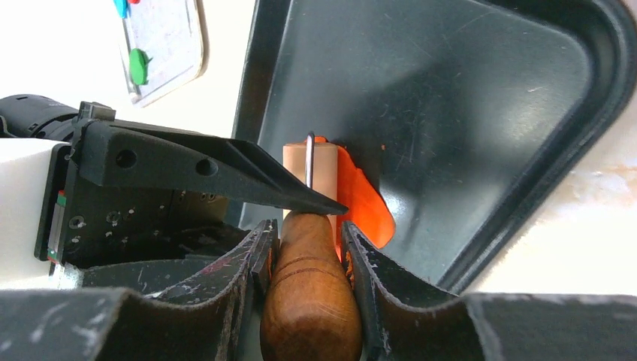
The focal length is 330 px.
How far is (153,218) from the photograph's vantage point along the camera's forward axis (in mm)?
162

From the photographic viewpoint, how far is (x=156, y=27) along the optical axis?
1.578 feet

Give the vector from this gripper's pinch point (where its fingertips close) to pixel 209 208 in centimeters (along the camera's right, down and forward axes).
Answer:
(-6.3, -0.5, 5.0)

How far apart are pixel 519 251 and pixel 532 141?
0.059 meters

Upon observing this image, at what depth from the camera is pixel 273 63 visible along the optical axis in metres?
0.290

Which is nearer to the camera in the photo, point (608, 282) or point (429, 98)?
point (608, 282)

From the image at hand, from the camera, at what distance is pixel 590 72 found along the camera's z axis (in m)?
0.137

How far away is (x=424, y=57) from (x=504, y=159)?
0.073m

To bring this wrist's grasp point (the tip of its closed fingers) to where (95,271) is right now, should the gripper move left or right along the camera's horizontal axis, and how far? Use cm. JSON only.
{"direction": "left", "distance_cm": 8.5}

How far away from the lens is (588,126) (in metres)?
0.127

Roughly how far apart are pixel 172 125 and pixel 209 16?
0.673 ft

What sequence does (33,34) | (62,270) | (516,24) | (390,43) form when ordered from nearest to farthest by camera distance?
(62,270), (516,24), (390,43), (33,34)

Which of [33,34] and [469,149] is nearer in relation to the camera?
[469,149]

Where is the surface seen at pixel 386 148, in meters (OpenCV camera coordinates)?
(0.046, -0.023, 0.220)

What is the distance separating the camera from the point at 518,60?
155 millimetres

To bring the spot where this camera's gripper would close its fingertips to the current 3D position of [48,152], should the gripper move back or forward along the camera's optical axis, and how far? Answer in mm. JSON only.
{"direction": "back", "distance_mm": 26}

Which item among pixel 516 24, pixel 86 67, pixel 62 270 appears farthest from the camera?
pixel 86 67

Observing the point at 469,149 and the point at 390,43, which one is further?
the point at 390,43

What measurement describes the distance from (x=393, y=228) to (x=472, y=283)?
0.196 ft

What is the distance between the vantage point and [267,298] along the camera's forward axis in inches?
2.64

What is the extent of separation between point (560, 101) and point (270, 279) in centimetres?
15.1

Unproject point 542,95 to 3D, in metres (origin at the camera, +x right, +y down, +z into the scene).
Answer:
(0.105, -0.041, 0.151)

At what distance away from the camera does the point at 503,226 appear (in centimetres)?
16.8

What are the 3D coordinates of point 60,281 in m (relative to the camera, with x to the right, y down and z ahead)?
(-0.109, 0.042, 0.136)

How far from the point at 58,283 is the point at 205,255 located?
6.1 cm

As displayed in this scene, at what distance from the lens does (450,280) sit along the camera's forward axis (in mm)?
201

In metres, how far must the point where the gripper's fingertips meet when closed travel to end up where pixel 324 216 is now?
0.020
